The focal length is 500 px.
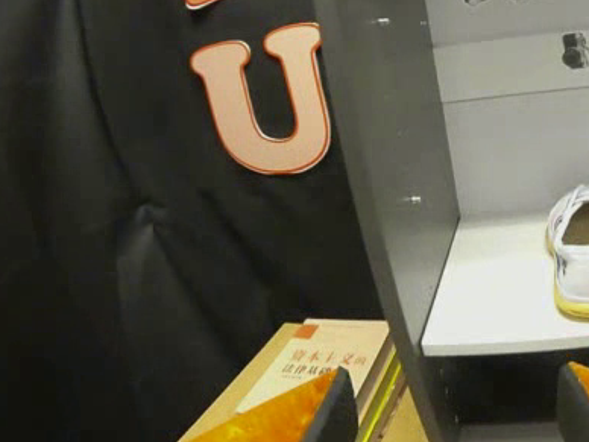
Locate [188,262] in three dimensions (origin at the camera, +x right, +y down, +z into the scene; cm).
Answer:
(-22.4, 9.9, 102.7)

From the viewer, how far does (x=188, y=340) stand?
1043 mm

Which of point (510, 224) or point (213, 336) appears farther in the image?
point (213, 336)

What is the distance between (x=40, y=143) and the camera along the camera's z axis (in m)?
0.911

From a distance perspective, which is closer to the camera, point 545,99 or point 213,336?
point 545,99

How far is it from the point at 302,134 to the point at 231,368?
626 mm

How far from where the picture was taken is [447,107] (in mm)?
522

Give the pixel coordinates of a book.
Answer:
[325,363]

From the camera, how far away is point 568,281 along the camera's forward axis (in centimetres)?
31.8

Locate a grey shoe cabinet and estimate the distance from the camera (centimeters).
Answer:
[369, 59], 30.7 centimeters

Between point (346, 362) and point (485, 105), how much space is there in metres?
0.406

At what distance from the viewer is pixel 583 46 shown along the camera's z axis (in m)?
0.427

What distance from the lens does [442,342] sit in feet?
1.117

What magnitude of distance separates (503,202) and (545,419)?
0.288 m

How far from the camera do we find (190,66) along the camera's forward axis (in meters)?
0.860

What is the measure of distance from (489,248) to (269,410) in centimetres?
38.6

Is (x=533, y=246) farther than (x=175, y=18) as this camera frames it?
No

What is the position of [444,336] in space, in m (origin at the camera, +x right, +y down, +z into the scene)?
(0.105, 0.100, 0.347)

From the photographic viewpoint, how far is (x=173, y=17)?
2.772 ft
